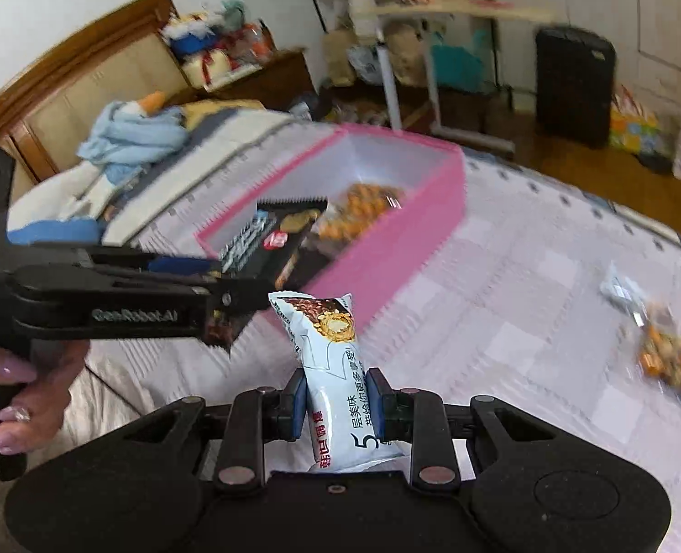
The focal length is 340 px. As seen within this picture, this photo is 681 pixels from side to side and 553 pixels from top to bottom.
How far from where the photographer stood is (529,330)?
307mm

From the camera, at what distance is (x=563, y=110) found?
111.3cm

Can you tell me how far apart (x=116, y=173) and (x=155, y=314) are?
96.6 cm

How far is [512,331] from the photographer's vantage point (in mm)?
312

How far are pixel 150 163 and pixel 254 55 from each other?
656 millimetres

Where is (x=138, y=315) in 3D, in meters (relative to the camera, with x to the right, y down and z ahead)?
(-0.079, 0.014, 0.116)

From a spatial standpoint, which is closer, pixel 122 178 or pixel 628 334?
pixel 628 334

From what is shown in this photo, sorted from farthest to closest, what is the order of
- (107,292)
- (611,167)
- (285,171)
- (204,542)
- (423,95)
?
(423,95), (611,167), (285,171), (107,292), (204,542)

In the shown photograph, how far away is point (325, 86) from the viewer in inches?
70.00

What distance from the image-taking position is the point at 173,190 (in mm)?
747

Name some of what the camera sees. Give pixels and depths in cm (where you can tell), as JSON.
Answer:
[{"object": "packet", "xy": [622, 289], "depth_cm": 27.8}, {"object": "box", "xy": [414, 226], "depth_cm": 34.7}, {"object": "nuts", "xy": [674, 362]}]

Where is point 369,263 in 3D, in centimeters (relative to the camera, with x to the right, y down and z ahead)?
(2.8, -1.2, 32.0)

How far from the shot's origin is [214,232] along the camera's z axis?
40.5 centimetres

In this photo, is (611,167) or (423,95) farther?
(423,95)

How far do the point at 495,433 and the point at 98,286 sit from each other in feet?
0.454

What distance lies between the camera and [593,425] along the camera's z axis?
22.3 centimetres

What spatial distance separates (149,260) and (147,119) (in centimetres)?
95.6

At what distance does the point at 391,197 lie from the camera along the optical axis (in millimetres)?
428
